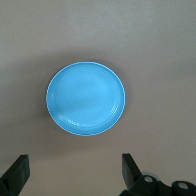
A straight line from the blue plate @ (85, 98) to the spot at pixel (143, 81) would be 15cm long.
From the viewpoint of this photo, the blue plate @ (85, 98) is 41cm away.
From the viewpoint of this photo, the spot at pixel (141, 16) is 36cm away.
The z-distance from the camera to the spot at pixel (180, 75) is 41cm.
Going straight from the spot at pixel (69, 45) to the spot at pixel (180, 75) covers 29cm.
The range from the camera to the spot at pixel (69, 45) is 37cm.
